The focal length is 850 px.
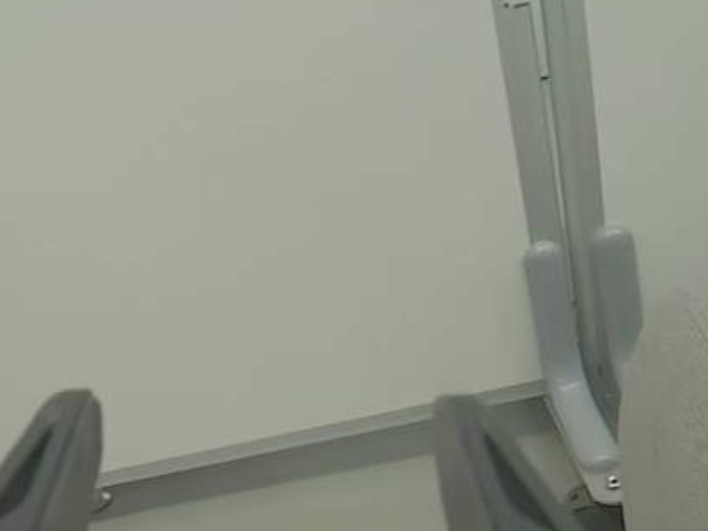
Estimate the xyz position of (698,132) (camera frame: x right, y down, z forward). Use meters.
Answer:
(0.318, -0.122, 0.850)

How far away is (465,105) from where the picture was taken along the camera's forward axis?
2.740 feet

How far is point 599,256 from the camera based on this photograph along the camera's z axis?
87.3 centimetres

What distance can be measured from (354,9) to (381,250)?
23.5 cm

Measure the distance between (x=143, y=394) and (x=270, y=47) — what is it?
40.3 centimetres

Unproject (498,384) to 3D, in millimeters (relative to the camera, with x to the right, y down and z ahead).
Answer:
(155, 131, 940)

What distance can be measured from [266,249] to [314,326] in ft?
0.330

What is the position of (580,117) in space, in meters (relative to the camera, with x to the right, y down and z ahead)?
(0.209, -0.137, 0.842)

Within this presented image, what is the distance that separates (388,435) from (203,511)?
9.50 inches

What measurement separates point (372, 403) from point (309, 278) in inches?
6.53

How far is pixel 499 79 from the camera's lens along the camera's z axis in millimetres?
829

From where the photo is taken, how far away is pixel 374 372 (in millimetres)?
929

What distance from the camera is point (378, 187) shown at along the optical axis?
858mm

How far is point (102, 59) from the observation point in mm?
800

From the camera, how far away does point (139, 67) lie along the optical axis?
2.644 feet

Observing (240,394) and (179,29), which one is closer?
(179,29)

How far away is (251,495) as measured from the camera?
38.93 inches

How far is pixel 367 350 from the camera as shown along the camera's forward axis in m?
0.920

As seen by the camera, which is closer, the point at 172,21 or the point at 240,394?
the point at 172,21

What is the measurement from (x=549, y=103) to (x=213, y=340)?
0.411 m
